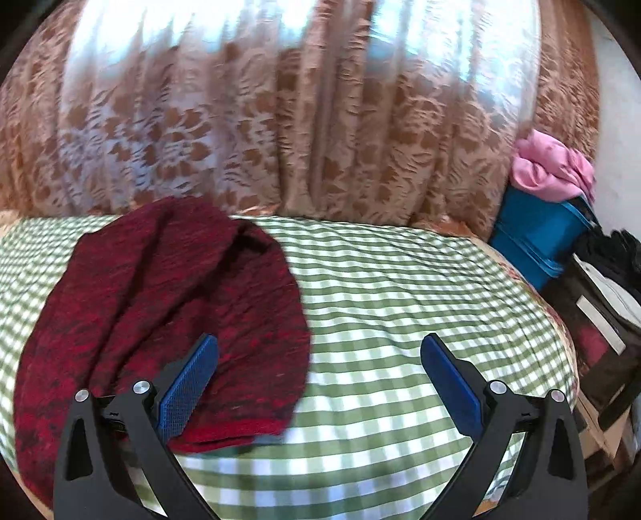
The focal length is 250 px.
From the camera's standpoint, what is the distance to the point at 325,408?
19.2 centimetres

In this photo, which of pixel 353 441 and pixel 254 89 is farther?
pixel 254 89

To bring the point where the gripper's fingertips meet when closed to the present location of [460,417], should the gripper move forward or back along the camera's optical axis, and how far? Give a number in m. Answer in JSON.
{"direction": "back", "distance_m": 0.066}

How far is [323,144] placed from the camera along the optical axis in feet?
1.44

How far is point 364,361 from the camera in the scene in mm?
245

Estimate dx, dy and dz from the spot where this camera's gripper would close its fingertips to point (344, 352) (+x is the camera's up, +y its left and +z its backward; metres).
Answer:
(-0.055, -0.024, -0.125)

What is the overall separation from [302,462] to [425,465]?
4.35 inches

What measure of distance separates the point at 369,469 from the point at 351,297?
0.776 feet

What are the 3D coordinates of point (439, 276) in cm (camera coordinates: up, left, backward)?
(-1.8, -23.1, -44.3)

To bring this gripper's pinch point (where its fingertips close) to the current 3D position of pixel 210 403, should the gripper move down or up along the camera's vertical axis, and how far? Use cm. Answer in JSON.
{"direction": "down", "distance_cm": 5.6}

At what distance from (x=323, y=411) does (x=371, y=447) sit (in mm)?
55

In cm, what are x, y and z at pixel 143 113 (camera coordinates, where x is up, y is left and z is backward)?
(30.7, 35.5, -32.4)

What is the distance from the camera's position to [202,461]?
131mm

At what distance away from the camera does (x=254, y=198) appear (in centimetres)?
54.2

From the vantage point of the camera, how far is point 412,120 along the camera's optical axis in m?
0.46

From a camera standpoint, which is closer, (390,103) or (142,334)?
(142,334)

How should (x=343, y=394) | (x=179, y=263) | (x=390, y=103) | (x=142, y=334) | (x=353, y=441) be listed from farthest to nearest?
(x=390, y=103) → (x=179, y=263) → (x=343, y=394) → (x=353, y=441) → (x=142, y=334)

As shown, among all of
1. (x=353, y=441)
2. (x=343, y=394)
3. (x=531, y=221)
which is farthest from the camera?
(x=531, y=221)

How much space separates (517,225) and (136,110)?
1013mm

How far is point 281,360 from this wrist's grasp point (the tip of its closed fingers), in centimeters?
7.6

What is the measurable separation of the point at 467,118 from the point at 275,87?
1.504 feet

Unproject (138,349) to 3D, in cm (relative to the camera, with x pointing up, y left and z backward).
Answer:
(-5.8, 13.0, -13.3)

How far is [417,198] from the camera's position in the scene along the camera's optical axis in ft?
1.89

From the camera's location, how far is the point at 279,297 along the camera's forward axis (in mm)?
279

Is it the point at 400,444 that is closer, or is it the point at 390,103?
the point at 400,444

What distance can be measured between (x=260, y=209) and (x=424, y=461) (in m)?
0.56

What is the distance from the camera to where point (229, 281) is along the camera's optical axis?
0.30 m
